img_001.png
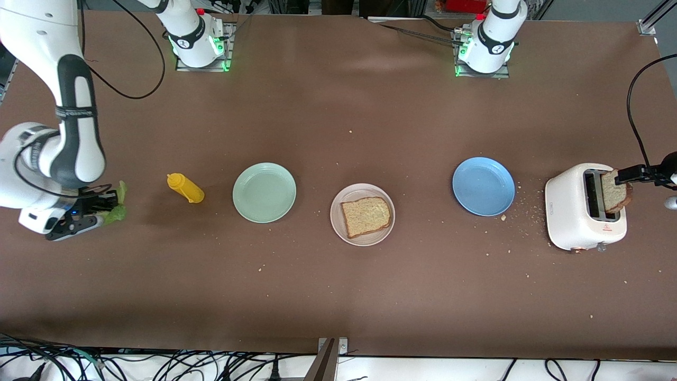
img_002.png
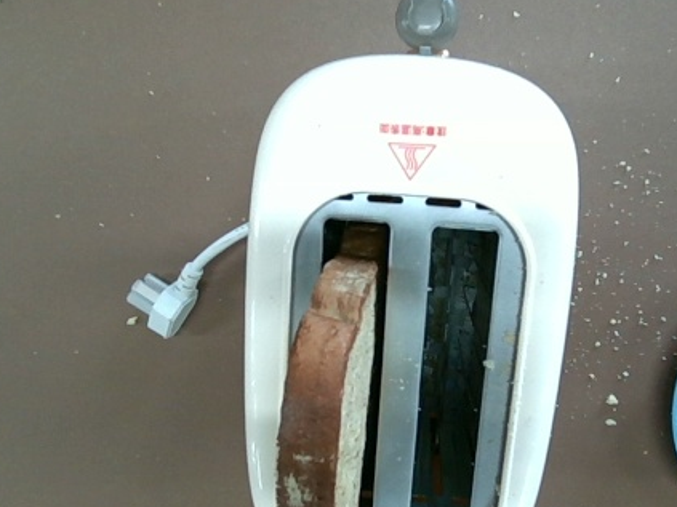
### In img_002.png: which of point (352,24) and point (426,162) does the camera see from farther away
My answer is point (352,24).

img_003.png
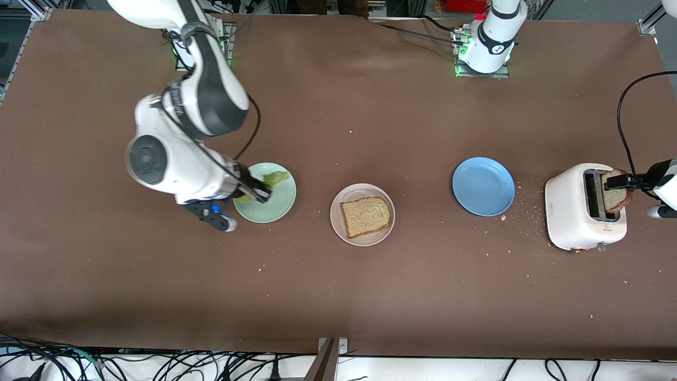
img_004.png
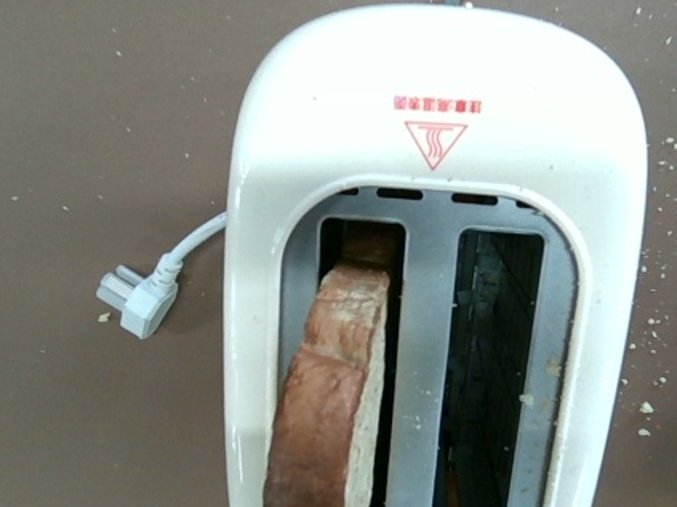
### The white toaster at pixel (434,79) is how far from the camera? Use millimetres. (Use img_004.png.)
I'd say 171 millimetres.

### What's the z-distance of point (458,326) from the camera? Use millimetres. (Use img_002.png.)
251 millimetres from the camera.

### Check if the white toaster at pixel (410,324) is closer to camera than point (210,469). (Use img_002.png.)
Yes.

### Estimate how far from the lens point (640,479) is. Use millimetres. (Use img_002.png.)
That's 405 millimetres.

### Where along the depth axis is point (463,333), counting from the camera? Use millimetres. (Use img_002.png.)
The depth is 252 millimetres.

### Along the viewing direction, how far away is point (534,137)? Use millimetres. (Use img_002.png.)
Point (534,137) sits about 223 millimetres away.

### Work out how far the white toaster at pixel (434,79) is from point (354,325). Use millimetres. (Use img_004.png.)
About 71 millimetres.

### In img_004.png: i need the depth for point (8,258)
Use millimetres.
I'd estimate 378 millimetres.

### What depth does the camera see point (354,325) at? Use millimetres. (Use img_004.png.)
Close to 159 millimetres.

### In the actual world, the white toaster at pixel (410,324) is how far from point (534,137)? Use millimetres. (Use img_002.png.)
Estimated: 85 millimetres.

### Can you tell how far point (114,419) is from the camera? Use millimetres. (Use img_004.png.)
Approximately 395 millimetres.

